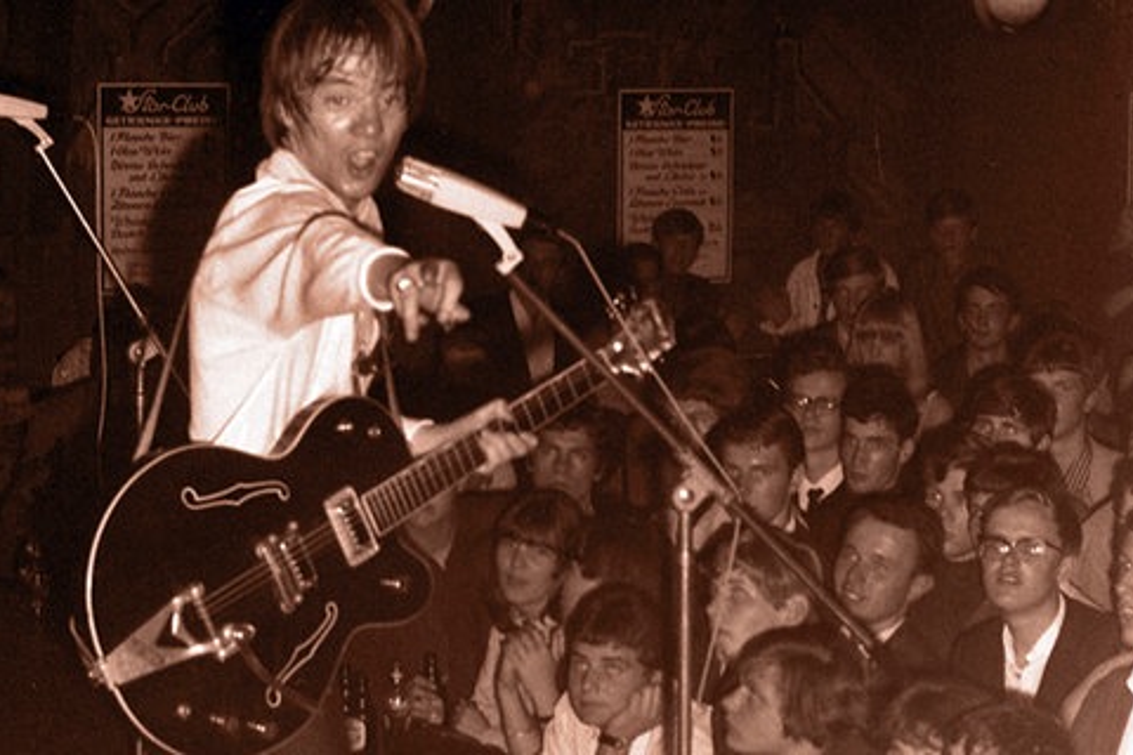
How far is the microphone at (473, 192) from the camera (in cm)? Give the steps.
Edges: (397, 170), (548, 228)
Real size across the line of sight ≈ 21.4 cm
Apparent size = √((548 − 397)² + (228 − 170)²) = 162 px
Focal length ≈ 2360 px
Distance = focal length × real size ÷ apparent size = 2360 × 21.4 ÷ 162 = 311.8 cm
